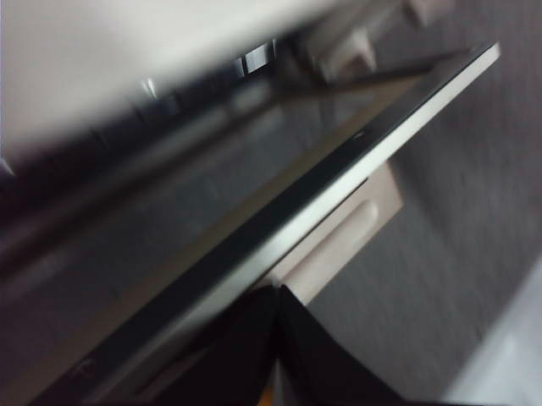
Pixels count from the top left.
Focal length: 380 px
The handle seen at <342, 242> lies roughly 4.1 centimeters from the fingertips.
